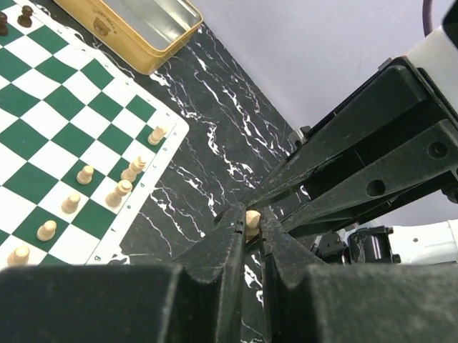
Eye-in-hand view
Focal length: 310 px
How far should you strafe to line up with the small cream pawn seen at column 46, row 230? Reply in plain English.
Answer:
Maybe 20.3 cm left.
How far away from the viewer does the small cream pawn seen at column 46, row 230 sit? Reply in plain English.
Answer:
Maybe 29.9 cm.
